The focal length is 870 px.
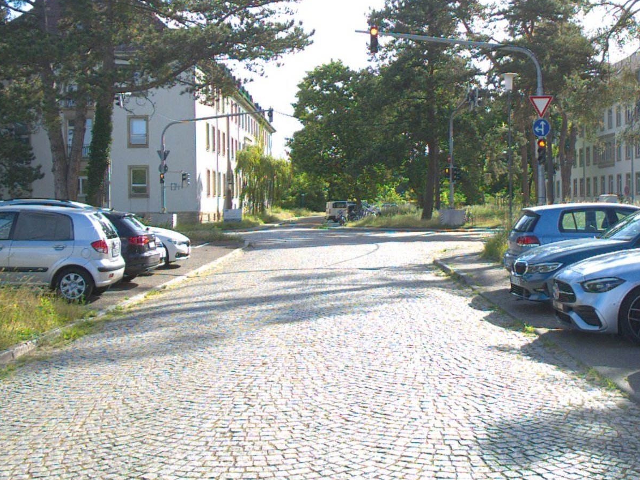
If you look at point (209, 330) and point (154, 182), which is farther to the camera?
point (154, 182)

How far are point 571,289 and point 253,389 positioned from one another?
4352 millimetres

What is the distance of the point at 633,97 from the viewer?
30.2 meters

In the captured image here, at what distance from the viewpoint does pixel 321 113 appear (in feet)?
244

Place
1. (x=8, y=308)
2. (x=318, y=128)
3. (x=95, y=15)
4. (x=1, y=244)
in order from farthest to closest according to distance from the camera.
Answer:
(x=318, y=128), (x=95, y=15), (x=1, y=244), (x=8, y=308)

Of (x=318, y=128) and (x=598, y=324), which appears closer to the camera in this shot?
(x=598, y=324)

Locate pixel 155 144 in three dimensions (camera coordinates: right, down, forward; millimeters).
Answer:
(-11884, -6583, 63139)

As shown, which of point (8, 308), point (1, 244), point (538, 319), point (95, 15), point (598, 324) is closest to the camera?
point (598, 324)

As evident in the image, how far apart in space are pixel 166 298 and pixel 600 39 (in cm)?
2192

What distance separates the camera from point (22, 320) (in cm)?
1090

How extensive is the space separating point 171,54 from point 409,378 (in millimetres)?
27242

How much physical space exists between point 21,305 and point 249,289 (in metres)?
5.06

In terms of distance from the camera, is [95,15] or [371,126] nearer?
[95,15]

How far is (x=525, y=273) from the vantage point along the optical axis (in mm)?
12444

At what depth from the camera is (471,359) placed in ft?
28.0

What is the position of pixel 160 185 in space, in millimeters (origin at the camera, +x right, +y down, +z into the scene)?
(-11507, -3761, 63291)

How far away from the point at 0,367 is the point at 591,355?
6.03 m

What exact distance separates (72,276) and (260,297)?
3030mm

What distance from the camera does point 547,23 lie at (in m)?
54.8

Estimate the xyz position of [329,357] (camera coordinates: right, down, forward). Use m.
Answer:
(0.09, 1.11, 8.60)

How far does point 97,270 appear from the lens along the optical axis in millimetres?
14162

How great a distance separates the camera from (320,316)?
467 inches

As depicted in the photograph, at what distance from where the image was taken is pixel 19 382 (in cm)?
804
